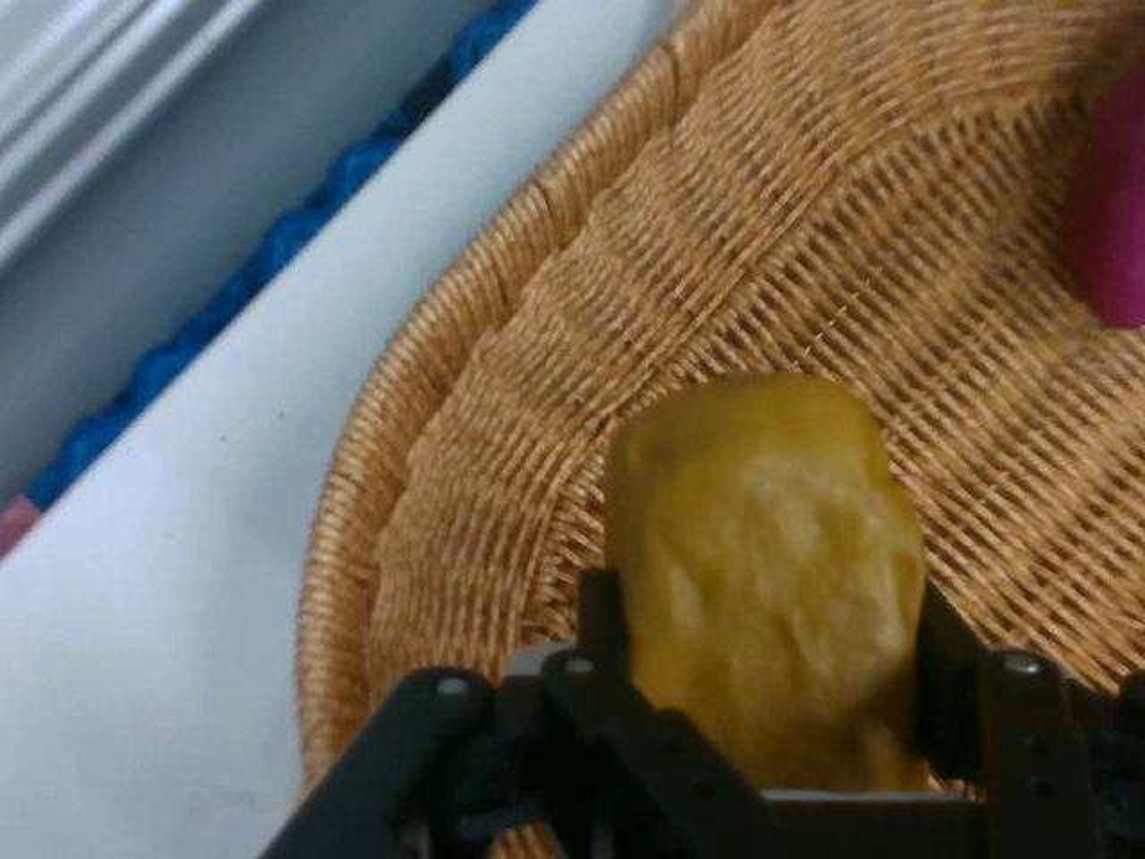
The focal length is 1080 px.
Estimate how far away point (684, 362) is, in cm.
30.8
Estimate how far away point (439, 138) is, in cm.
34.5
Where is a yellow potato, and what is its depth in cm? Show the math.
Position in the image: (770, 573)
Edge pixels: (622, 585), (926, 580)
Span in the image = √((926 - 622)² + (585 - 580)²) = 304 px
Actual span ≈ 4.3 cm
Distance = focal length × actual span / span in the image = 1080 × 4.3 / 304 = 15.3 cm
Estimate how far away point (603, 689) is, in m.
0.125
